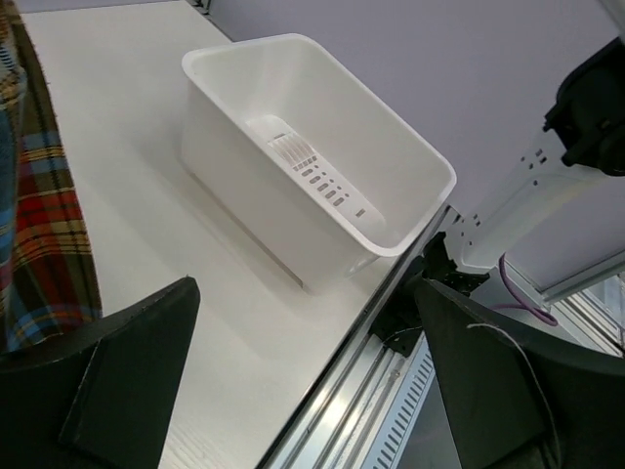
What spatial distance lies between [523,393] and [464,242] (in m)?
0.416

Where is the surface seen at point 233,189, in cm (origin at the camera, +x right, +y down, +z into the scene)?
(-10.5, -6.4, 49.9)

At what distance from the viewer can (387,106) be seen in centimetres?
59.8

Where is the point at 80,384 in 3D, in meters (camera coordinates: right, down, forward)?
(-0.045, 0.028, 0.072)

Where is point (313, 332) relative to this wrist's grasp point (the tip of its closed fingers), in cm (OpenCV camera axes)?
(0.2, 10.8, 36.2)

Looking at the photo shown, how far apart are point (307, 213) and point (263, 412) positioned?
22.9 cm

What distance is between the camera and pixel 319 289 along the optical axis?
0.518 metres

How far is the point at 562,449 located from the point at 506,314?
0.735m

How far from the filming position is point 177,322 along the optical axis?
0.407 feet

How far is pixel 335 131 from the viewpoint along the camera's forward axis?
659mm

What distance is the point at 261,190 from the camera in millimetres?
463

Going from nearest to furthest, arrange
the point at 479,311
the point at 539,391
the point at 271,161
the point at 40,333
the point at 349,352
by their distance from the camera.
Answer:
the point at 539,391, the point at 479,311, the point at 40,333, the point at 271,161, the point at 349,352

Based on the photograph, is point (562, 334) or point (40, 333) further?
point (562, 334)

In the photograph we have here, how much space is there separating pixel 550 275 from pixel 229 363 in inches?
27.07

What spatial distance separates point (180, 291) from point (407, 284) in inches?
20.04

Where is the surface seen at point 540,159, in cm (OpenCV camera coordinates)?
(22.1, -7.6, 36.8)

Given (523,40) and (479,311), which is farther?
(523,40)

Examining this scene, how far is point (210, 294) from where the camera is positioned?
476 millimetres

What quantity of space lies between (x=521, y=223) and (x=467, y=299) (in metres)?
0.341

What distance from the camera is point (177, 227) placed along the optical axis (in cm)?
50.8

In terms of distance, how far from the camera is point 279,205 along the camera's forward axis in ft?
1.502

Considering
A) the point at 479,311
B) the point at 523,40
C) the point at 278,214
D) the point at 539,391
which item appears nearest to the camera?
the point at 539,391

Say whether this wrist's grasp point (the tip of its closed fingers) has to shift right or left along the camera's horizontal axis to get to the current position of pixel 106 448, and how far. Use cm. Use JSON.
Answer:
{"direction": "left", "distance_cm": 4.3}

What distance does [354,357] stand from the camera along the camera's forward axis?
1.698ft

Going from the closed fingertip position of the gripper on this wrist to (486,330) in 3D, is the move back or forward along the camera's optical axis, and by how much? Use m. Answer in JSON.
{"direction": "back", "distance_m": 0.057}

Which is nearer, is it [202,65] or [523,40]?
[202,65]

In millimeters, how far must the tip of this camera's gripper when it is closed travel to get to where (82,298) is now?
163
